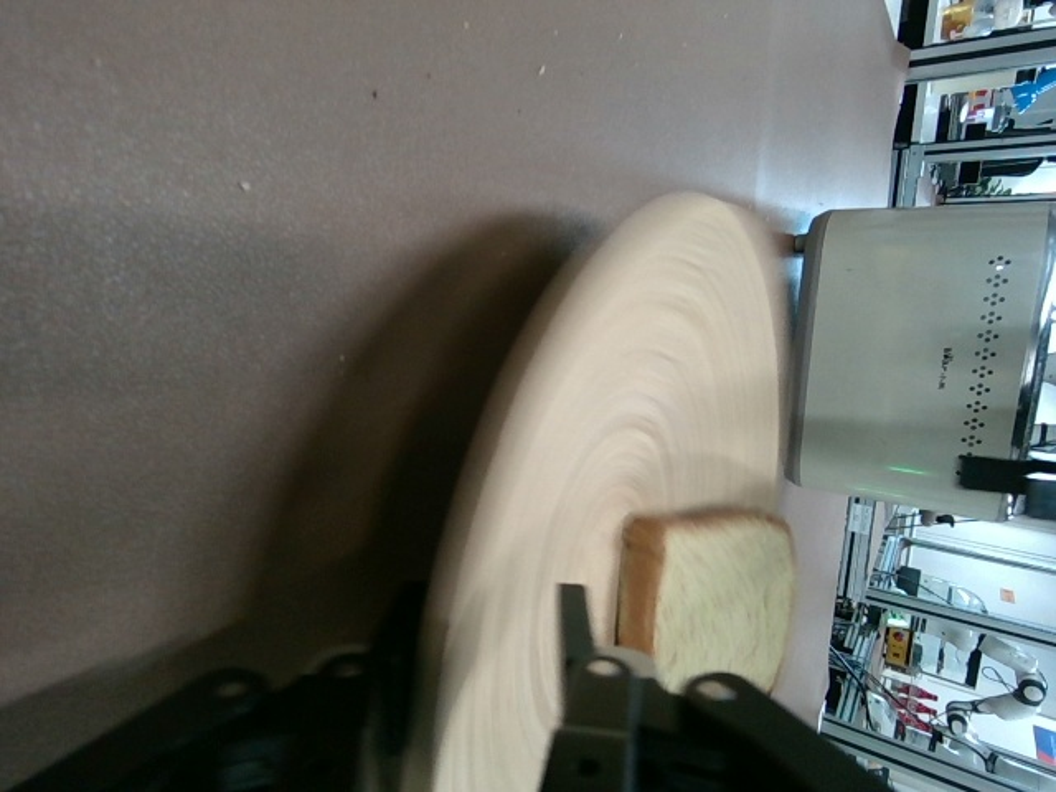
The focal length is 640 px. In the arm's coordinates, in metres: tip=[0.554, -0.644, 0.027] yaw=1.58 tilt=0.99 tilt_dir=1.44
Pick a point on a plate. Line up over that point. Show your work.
Plate: at (660, 381)
Spot straight below the gripper: (491, 644)
Gap right in the picture ≈ 0.122 m
Gap up in the picture ≈ 0.049 m
Picture right, in the arm's axes = (cos(yaw), sin(yaw)) = (cos(1.58), sin(1.58)) = (-0.009, 1.000)
Picture up, in the arm's axes = (-sin(yaw), cos(yaw)) = (-1.000, -0.009)
Move = gap right * picture right + gap up * picture up = 0.122 * (-0.009, 1.000) + 0.049 * (-1.000, -0.009) = (-0.050, 0.122) m
Goal = tip + move = (0.554, -0.644) + (-0.050, 0.122) = (0.504, -0.522) m
Distance to move = sqrt((-0.050)^2 + 0.122^2) = 0.132 m
Lined up before the move (within 0.02 m)? 0.132 >= 0.02, so no
